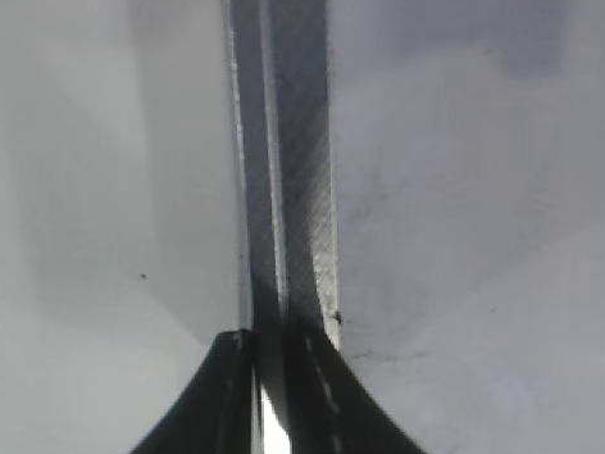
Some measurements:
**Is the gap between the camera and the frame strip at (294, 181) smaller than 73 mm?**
nope

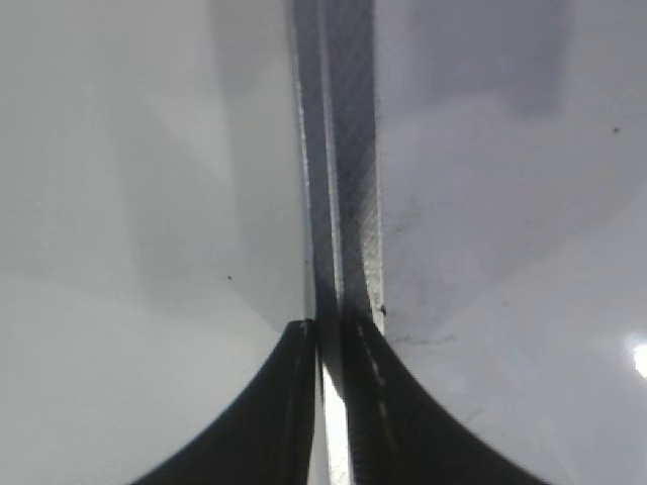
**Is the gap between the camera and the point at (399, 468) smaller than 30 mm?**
nope

